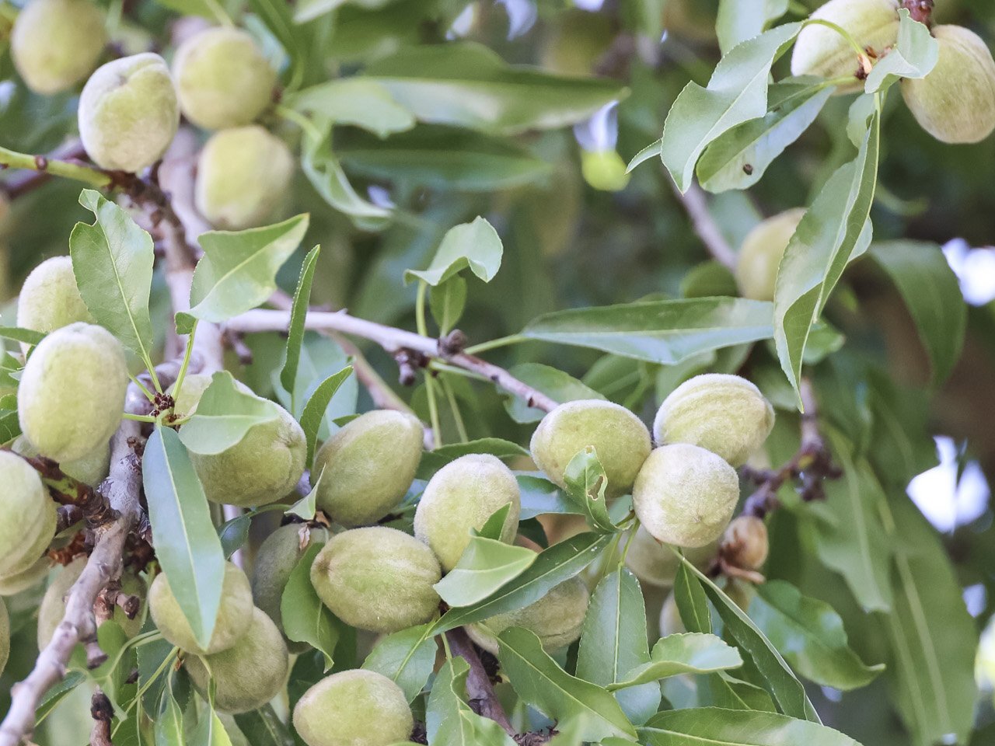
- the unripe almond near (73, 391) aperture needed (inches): 1.0
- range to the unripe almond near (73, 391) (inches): 17.2
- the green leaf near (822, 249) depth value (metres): 0.493
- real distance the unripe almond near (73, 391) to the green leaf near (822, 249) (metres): 0.207
